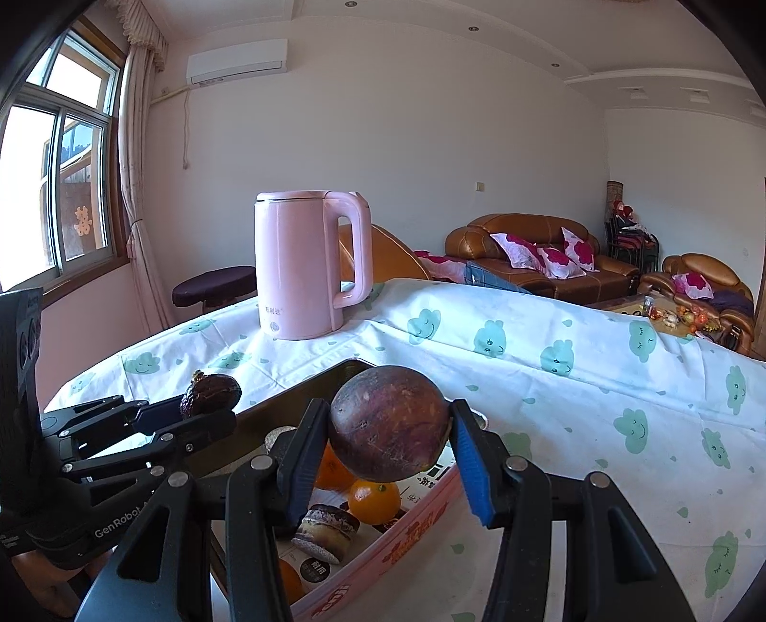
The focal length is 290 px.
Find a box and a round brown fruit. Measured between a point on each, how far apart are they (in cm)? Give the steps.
Box: at (429, 493), depth ≈ 14.3 cm
Round brown fruit: at (389, 417), depth ≈ 9.9 cm
Offset in the image plane ≈ 6.4 cm
Depth offset = 14.3 - 9.9 = 4.4 cm
Total distance = √(offset in the image plane² + depth offset²) = √(6.4² + 4.4²) = 7.8 cm
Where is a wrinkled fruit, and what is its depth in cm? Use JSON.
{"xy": [216, 392], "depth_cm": 14.4}
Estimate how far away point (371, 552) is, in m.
0.112
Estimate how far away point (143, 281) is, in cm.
145.9
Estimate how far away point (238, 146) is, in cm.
166.6
